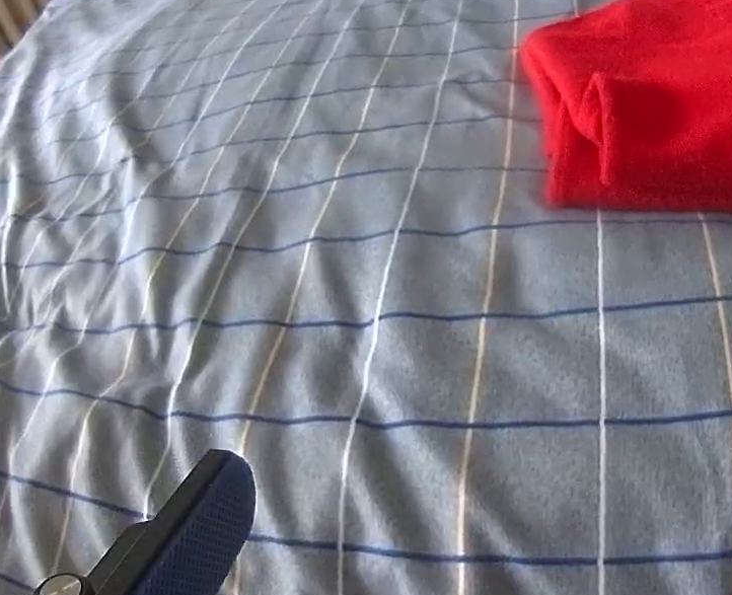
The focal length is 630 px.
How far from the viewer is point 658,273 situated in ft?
0.801

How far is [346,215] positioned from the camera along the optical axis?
1.104 ft

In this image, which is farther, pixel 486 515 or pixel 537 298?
pixel 537 298

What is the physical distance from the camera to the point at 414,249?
0.303m

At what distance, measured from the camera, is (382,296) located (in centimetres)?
28.9

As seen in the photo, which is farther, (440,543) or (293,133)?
(293,133)

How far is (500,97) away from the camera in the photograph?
380 millimetres

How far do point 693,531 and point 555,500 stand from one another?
5.0cm

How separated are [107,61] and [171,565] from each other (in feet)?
2.163

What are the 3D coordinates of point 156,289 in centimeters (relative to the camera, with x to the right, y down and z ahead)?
(-12.1, -0.4, 34.4)

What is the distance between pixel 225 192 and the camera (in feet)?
1.278

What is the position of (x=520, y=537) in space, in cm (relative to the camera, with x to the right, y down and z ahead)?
(5.1, 8.4, 20.1)

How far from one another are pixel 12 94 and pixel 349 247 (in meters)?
0.636

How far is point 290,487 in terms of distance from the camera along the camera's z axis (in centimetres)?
24.2

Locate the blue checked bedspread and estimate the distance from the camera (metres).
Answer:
(315, 265), 0.318 metres

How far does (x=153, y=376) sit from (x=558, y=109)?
0.256 m

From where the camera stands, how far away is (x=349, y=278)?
0.998 feet

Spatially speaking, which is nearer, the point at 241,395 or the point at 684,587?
the point at 684,587

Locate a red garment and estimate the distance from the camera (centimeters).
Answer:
(716, 102), 25.8 centimeters
